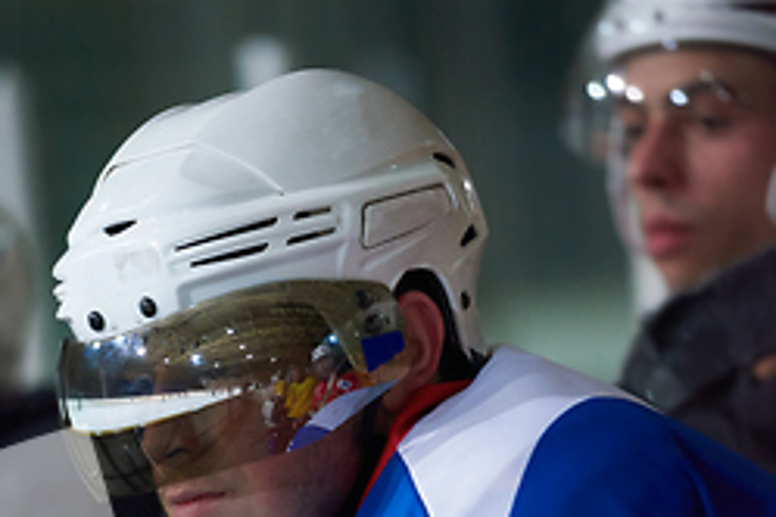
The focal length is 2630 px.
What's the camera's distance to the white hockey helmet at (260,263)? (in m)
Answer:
1.586 m
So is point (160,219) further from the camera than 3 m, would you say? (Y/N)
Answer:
N
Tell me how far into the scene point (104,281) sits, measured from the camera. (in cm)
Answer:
161.0 cm
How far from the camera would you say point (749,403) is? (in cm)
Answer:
209.3 cm
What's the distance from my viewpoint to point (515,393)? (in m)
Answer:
1.587 m
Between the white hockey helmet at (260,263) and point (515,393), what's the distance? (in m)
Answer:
0.173 m
